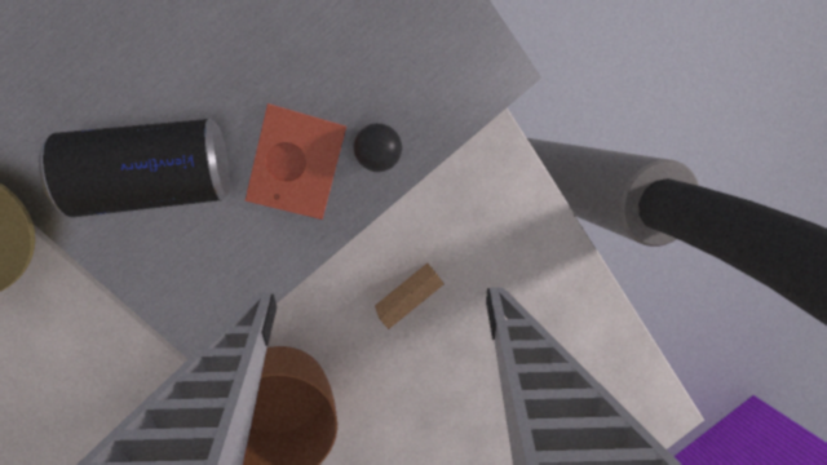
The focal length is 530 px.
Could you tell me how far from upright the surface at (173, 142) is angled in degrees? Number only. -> 56
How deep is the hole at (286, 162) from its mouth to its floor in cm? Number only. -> 0.8
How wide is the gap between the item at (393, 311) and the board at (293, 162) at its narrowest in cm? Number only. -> 10.1
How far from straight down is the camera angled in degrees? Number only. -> 17
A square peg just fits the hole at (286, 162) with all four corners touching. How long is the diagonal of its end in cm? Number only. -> 3.5
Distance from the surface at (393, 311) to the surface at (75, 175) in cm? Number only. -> 27.6
